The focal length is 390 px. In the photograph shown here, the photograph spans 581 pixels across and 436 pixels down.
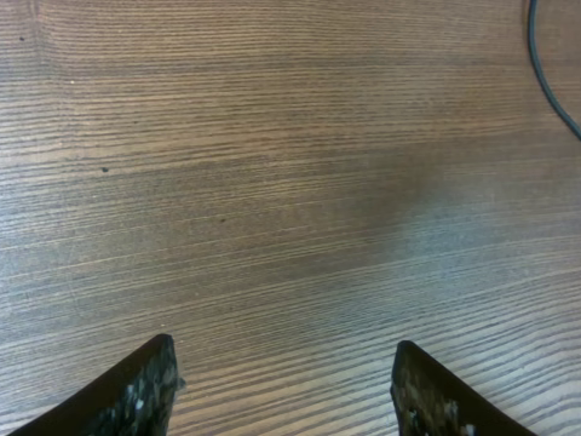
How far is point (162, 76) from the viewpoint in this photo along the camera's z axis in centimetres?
21.9

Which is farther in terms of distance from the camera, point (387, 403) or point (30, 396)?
point (387, 403)

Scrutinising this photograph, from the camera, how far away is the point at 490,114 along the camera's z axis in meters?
0.294

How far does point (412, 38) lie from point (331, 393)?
0.816ft

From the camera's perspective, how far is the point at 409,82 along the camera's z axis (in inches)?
10.63

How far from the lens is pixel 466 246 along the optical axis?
294 mm

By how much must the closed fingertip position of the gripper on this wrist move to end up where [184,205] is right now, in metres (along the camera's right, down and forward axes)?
(-0.060, -0.041, 0.132)

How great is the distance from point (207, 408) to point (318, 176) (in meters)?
0.160

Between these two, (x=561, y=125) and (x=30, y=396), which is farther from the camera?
(x=561, y=125)

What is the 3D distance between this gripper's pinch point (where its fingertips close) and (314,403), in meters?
0.190

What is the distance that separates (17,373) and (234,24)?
0.226 m

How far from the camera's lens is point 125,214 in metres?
0.217

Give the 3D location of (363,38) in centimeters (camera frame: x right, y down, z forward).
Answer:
(4.8, -11.8, 25.7)

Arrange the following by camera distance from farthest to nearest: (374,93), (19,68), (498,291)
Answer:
1. (498,291)
2. (374,93)
3. (19,68)

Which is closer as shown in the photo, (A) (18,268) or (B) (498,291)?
(A) (18,268)

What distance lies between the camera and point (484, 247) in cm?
30.0

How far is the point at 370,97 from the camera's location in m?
0.261

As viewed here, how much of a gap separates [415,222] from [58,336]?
23.3 cm

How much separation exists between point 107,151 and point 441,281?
0.783ft

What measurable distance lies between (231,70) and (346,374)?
21.1 centimetres

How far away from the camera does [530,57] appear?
304 millimetres

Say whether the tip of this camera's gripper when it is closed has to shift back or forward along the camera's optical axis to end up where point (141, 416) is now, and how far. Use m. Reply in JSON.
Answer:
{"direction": "back", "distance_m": 0.021}

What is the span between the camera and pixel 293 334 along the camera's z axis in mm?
254

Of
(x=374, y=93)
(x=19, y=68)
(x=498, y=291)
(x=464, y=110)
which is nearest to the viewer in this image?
(x=19, y=68)

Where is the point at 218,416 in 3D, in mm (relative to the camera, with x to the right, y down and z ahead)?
(-44, 122, 241)

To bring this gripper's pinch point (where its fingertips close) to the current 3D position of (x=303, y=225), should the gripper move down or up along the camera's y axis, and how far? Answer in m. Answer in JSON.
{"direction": "up", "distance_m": 0.029}

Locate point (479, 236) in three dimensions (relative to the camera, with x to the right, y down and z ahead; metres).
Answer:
(0.144, 0.014, 0.297)
